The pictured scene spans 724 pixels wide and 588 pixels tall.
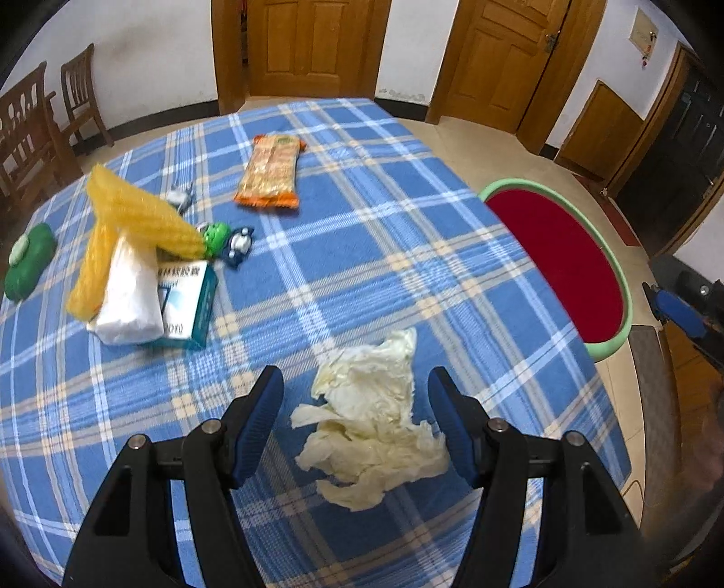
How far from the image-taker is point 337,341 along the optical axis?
15.1cm

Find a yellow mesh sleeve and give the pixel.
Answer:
[132, 218]

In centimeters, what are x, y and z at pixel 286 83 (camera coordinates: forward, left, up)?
(145.6, 50.3, 149.6)

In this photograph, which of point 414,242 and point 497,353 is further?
point 414,242

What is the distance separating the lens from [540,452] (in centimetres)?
6.2

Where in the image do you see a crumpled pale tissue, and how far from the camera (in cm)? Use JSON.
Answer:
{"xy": [374, 419], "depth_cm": 11.5}

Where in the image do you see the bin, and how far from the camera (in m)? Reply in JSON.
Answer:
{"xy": [564, 263], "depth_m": 0.354}

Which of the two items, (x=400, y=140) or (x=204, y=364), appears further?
(x=400, y=140)

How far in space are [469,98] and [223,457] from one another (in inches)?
89.43

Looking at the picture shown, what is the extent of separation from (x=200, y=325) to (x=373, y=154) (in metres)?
0.219

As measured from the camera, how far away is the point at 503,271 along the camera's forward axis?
191 millimetres

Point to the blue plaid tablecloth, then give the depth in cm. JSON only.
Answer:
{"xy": [362, 253], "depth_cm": 18.3}

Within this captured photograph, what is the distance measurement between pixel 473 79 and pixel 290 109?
192.3 cm

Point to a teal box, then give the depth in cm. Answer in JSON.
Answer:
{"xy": [189, 302], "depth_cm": 13.1}

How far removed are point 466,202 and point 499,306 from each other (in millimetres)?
106

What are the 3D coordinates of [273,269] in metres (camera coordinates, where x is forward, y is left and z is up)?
(0.170, 0.054, 0.019)

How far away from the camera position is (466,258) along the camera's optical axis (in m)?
0.193

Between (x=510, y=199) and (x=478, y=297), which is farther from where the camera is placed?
(x=510, y=199)

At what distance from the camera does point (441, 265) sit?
18.6cm

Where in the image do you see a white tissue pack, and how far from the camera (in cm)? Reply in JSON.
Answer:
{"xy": [128, 294], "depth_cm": 10.1}

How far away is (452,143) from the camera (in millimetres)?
1433

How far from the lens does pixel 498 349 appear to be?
158mm

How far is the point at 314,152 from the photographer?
0.241 meters
